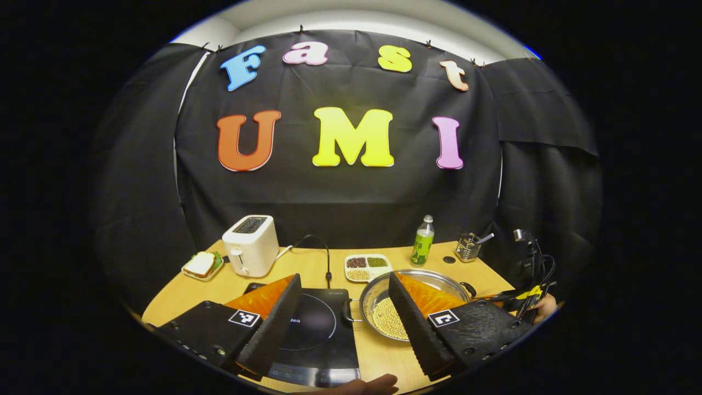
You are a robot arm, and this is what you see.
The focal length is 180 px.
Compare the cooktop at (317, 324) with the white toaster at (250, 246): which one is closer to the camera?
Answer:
the cooktop
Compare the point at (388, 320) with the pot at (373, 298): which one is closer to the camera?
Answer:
the point at (388, 320)
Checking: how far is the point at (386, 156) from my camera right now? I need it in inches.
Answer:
28.4 in
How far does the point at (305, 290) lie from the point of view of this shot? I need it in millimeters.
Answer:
378 mm
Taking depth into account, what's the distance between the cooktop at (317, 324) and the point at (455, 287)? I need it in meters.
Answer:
0.344 m
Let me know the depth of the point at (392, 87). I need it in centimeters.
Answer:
64.0 cm
